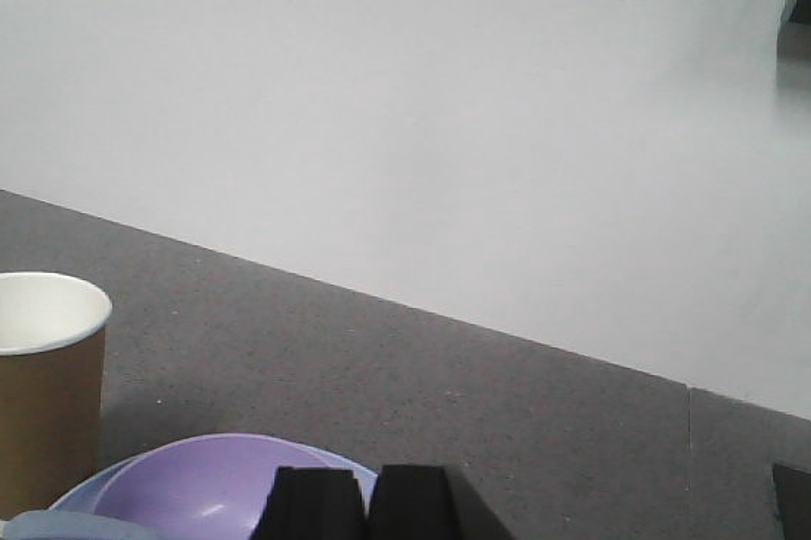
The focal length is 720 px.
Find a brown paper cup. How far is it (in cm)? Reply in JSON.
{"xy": [10, 422], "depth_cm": 36.0}
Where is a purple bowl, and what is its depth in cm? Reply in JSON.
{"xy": [199, 489], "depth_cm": 40.3}
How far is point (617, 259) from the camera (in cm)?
64.8
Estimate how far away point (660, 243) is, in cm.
63.0
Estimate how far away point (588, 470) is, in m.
0.528
